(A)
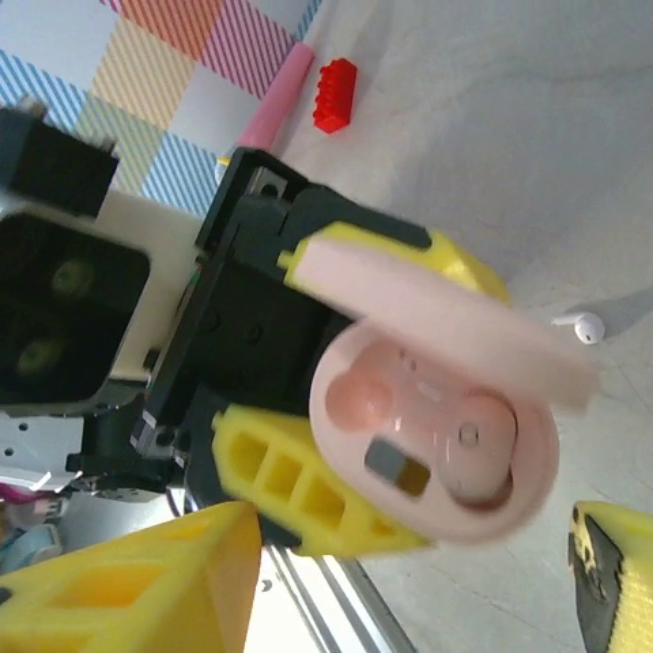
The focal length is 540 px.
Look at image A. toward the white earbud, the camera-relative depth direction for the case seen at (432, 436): farther
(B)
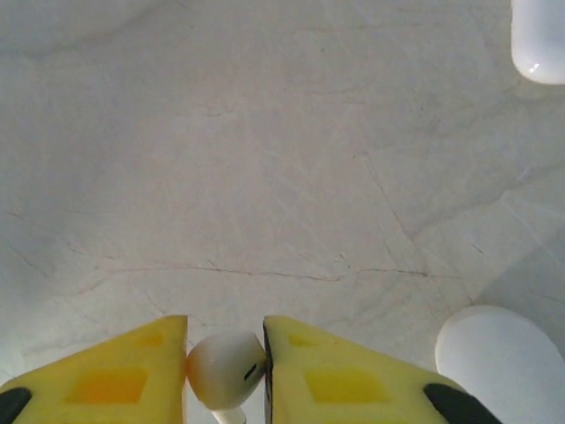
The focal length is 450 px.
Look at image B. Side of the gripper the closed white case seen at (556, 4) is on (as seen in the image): right
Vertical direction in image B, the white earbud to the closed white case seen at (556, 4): up.
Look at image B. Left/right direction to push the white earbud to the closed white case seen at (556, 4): right.
